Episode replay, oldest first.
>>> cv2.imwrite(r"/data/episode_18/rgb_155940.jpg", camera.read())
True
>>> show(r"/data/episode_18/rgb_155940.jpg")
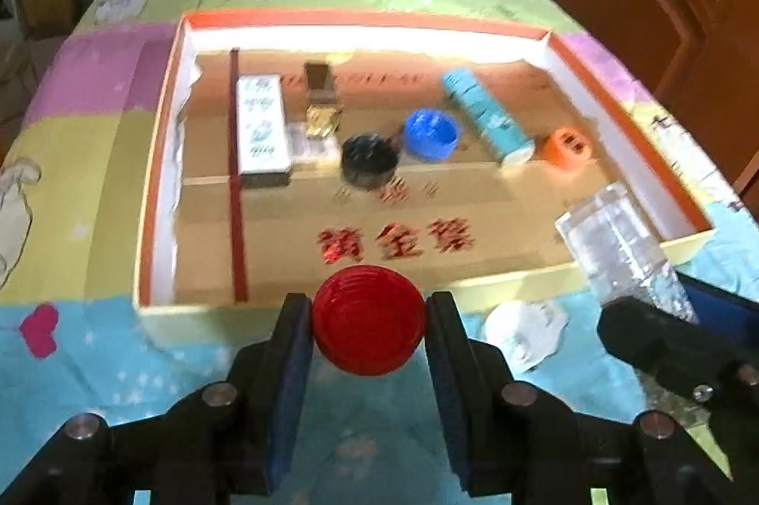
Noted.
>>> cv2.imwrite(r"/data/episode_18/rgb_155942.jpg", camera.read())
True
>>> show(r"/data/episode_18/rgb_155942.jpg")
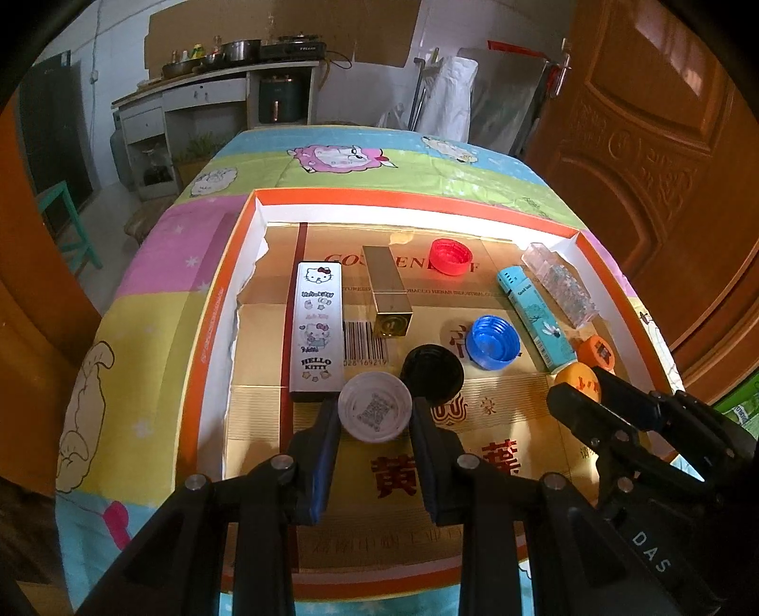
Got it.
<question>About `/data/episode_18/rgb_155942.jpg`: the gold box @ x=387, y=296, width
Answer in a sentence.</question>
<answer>The width across the gold box @ x=387, y=296 works out to 0.7 inches.</answer>
